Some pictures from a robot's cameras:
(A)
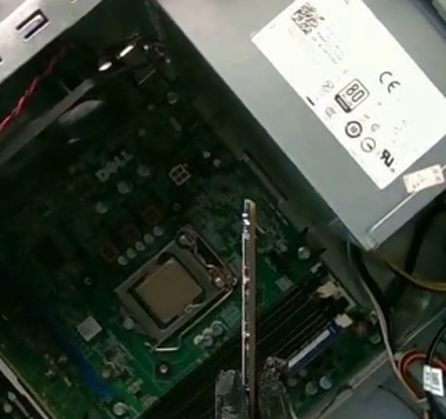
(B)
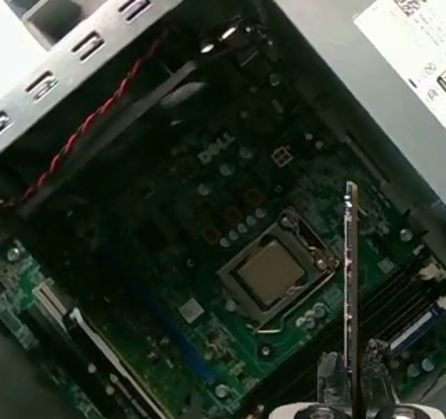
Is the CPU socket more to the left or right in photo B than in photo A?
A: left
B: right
B: right
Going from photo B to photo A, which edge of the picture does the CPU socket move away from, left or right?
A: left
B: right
B: right
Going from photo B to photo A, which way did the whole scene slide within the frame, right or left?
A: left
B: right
A: left
